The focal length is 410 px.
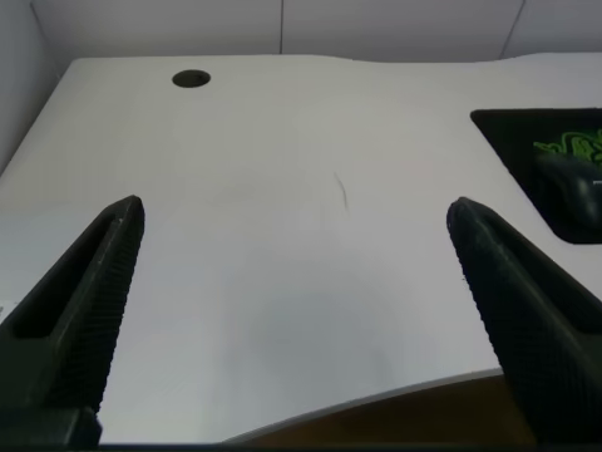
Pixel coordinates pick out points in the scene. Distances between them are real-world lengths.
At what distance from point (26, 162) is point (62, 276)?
46.3 cm

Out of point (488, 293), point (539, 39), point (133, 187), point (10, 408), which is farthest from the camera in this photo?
point (539, 39)

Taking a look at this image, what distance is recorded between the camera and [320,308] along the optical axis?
0.346 m

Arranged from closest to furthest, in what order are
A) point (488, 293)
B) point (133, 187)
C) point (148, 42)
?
point (488, 293) < point (133, 187) < point (148, 42)

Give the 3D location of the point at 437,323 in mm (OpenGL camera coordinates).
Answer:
(112, -80, -346)

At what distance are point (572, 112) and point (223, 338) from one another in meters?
0.587

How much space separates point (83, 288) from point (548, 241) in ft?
1.481

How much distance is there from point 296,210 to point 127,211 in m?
0.325

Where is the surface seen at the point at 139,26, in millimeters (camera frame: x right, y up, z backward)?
(-268, 331, -647)

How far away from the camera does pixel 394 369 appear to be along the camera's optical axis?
31.4 cm

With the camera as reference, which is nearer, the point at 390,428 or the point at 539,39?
the point at 390,428

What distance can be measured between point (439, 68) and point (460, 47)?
10.3 centimetres

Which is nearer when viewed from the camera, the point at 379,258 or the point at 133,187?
the point at 379,258

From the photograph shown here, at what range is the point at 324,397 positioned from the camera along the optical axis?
0.294 metres

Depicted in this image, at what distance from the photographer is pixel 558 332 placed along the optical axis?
81mm

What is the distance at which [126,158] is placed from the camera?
0.466 metres

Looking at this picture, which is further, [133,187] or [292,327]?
[133,187]

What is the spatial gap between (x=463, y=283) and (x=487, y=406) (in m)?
0.109

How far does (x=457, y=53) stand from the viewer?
0.751 meters

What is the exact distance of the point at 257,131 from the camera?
0.525m

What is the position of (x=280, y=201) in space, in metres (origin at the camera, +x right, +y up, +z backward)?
(-0.023, 0.026, -0.435)

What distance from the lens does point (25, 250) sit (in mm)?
360

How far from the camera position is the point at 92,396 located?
0.080m
